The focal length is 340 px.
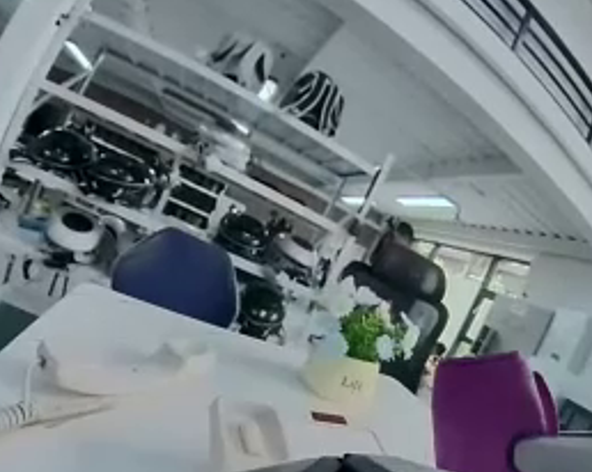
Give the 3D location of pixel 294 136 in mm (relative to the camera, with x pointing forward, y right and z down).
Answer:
(2113, -13, -612)

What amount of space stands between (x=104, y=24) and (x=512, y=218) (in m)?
4.571

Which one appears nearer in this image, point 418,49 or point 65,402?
point 65,402

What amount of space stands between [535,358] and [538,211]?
169.4 cm

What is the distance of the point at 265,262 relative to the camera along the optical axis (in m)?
2.063

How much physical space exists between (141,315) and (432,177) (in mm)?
3758

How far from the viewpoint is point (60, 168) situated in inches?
66.41

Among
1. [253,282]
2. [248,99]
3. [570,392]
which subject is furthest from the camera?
[570,392]

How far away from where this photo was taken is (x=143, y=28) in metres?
3.631

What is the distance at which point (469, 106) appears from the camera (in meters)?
2.149

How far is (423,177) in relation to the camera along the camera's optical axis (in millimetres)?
3886

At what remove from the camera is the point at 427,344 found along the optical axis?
52.32 inches

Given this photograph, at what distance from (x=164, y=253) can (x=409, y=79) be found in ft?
7.664

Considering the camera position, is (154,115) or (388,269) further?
(154,115)

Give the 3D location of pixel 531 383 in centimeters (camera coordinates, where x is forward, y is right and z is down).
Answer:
(16.1, 13.5, 8.4)

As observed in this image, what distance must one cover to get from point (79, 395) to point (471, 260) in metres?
5.313

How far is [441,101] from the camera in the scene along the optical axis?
263.6 centimetres

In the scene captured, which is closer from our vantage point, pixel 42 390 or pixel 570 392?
pixel 42 390

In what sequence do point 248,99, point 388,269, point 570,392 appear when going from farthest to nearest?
point 570,392 → point 248,99 → point 388,269

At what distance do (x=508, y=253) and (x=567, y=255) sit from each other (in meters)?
0.817

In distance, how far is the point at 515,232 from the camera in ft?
13.872

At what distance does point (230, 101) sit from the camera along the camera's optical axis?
6.638 ft

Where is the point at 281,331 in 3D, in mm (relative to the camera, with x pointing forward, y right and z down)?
(2128, -101, 597)
